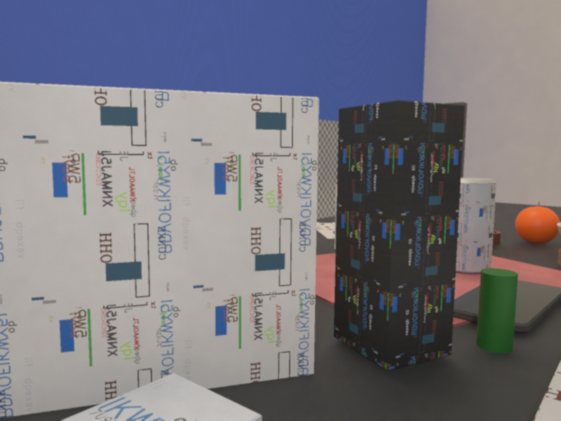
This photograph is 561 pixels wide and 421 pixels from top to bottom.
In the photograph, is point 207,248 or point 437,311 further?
point 437,311

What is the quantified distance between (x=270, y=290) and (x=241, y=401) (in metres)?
0.07

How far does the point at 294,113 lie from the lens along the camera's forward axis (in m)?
0.31

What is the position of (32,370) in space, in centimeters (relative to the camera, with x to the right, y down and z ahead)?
(-14.5, 9.4, 27.9)

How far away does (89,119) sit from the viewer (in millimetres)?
273

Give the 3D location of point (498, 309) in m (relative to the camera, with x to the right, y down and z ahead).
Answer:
(0.171, 0.078, 0.373)

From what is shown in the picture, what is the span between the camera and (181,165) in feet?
0.96

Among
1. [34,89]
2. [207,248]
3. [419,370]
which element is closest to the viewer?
[34,89]

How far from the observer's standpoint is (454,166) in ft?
1.13

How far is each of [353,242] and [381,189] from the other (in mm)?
53

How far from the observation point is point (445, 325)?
0.36 meters

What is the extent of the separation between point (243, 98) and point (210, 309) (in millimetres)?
137

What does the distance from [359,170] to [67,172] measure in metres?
0.20

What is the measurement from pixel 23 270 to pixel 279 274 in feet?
0.51

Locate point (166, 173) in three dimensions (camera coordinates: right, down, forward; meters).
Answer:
(-0.069, -0.022, 0.290)

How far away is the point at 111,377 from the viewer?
0.964 feet

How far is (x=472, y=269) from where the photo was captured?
609mm

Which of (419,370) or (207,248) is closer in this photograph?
(207,248)

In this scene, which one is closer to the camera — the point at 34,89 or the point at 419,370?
the point at 34,89

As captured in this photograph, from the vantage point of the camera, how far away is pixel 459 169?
0.35 m

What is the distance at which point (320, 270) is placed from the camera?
0.63 meters

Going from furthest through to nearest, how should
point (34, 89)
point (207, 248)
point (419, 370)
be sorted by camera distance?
1. point (419, 370)
2. point (207, 248)
3. point (34, 89)

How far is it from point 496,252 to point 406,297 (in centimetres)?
50.8
